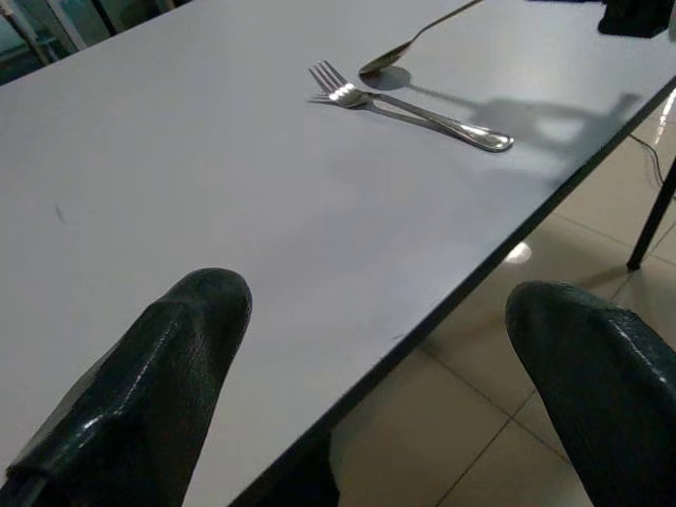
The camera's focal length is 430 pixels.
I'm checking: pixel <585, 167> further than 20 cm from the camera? yes
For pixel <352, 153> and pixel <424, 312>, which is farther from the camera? pixel <352, 153>
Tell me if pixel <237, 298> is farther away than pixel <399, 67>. no
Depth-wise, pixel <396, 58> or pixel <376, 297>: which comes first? pixel <376, 297>
